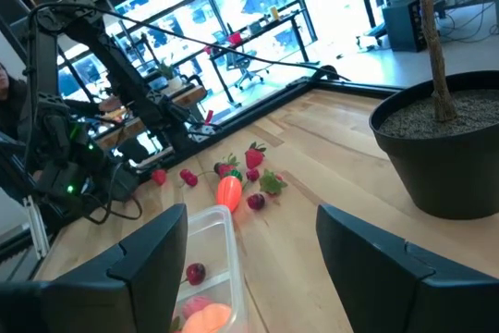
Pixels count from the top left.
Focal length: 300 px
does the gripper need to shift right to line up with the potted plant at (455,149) yes
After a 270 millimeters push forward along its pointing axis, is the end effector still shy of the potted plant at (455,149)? no
